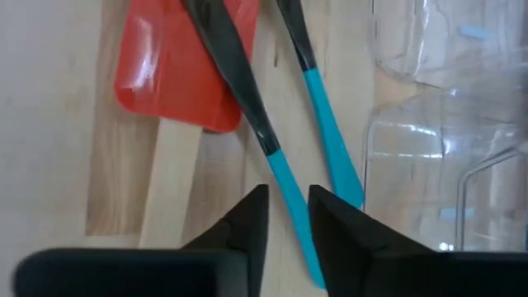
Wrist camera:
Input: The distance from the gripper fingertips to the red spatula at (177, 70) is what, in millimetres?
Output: 77 millimetres
